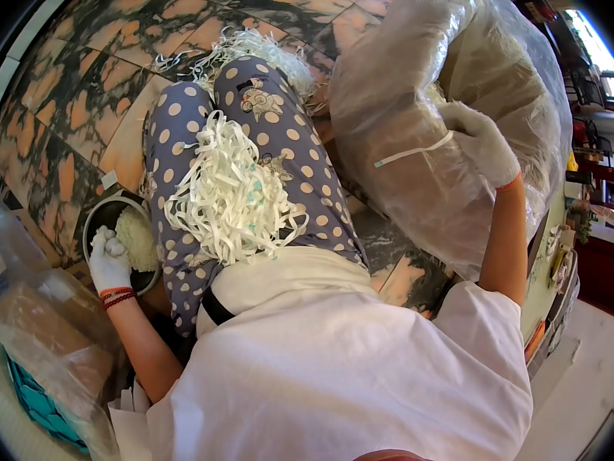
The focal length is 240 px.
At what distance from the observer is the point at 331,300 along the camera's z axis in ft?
0.832

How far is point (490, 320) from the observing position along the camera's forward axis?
0.210 metres

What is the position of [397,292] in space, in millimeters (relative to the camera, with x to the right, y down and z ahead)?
(385, 261, 928)

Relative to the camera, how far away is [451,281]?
101.4 cm

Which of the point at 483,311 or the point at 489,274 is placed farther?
the point at 489,274

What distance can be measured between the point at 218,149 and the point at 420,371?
1.154 feet

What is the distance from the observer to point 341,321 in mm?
237

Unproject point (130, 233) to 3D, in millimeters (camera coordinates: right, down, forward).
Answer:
(-498, 1, 532)

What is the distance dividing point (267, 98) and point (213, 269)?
0.264 meters

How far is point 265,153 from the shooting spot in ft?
1.054

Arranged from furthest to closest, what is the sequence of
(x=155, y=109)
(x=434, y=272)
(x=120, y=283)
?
(x=434, y=272) → (x=120, y=283) → (x=155, y=109)

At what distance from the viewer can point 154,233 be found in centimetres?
33.6

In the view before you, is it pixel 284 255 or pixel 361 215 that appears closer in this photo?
pixel 284 255

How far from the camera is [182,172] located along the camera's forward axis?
29.0cm

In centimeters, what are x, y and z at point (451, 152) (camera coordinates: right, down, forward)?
(19.2, -10.6, 25.8)

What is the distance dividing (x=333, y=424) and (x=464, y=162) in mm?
342

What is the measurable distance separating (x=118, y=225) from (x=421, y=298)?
1219 millimetres

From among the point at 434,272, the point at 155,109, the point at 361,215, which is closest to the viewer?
the point at 155,109

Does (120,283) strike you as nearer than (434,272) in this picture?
Yes

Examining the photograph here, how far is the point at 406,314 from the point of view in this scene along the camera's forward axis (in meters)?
0.240

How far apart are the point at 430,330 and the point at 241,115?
37.4cm

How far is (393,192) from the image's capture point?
407 millimetres

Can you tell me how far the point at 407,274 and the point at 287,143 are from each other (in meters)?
0.832
